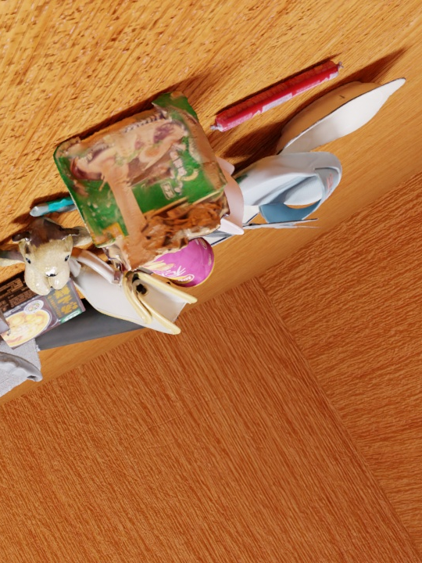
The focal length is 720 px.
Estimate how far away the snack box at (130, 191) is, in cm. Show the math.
Opposite edges: (80, 215), (212, 151)
Physical span parallel to the image plane ~ 12.5 cm
Apparent span = sqrt((212 - 80)**2 + (215 - 151)**2) = 147 px
Depth = focal length * physical span / apparent span = 720 * 12.5 / 147 = 61.2 cm
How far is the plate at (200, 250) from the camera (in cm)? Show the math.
Opposite edges: (166, 279), (261, 188)
Physical span parallel to the image plane ~ 18.2 cm
Apparent span = sqrt((261 - 166)**2 + (279 - 188)**2) = 132 px
Depth = focal length * physical span / apparent span = 720 * 18.2 / 132 = 99.3 cm
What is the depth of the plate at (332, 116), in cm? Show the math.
Opposite edges: (277, 144), (406, 79)
Physical span parallel to the image plane ~ 17.9 cm
Apparent span = sqrt((406 - 277)**2 + (144 - 79)**2) = 144 px
Depth = focal length * physical span / apparent span = 720 * 17.9 / 144 = 89.5 cm
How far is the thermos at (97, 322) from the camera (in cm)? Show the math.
Opposite edges: (38, 348), (144, 326)
Physical span parallel to the image plane ~ 16.3 cm
Apparent span = sqrt((144 - 38)**2 + (348 - 326)**2) = 108 px
Depth = focal length * physical span / apparent span = 720 * 16.3 / 108 = 108.7 cm
